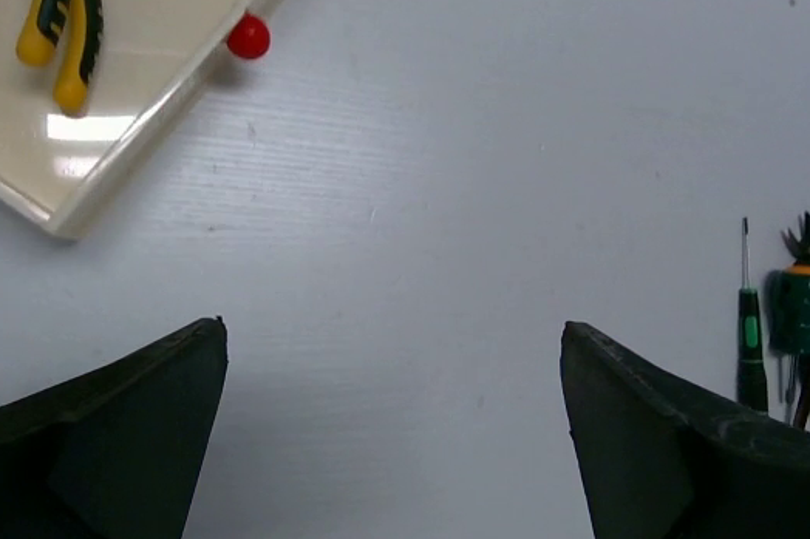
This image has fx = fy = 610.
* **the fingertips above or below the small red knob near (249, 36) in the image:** below
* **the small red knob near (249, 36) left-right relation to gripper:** left
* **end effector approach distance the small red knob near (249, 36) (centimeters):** 15.5
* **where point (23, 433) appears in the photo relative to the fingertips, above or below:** below
